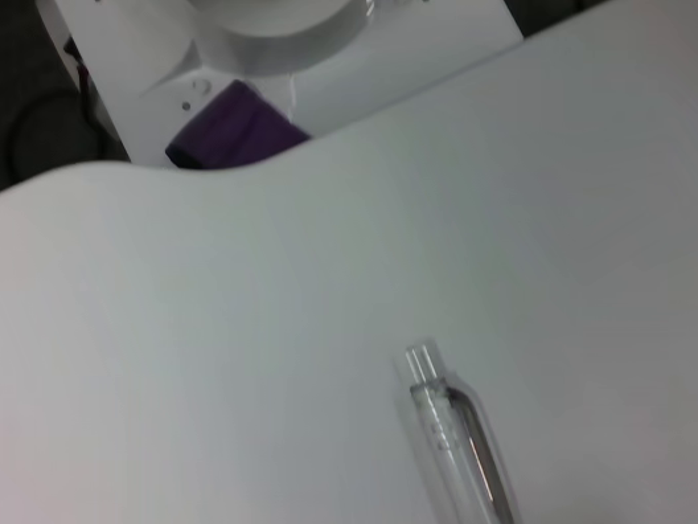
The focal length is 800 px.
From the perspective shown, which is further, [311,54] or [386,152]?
[311,54]

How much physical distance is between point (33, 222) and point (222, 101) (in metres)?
0.536

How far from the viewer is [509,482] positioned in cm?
23.2

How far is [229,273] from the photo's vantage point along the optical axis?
0.239 meters

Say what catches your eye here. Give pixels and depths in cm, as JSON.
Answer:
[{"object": "pen", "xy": [465, 457], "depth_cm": 22.5}]

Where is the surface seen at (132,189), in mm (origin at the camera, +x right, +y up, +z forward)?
(-65, 22, 242)

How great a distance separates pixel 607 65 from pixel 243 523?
0.177 m

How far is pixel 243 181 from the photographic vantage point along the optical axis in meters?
0.244

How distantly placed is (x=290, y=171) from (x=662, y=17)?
12.7cm

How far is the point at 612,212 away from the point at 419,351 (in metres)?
0.073

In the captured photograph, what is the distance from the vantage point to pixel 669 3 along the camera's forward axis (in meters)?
0.257

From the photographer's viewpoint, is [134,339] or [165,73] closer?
[134,339]

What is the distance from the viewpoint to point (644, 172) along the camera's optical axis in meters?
0.248

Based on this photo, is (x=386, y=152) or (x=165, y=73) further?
(x=165, y=73)

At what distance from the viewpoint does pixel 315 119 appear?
78.5cm

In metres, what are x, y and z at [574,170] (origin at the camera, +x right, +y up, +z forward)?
(0.069, 0.028, 0.248)

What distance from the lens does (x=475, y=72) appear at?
0.825 ft

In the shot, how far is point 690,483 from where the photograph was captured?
0.234 meters
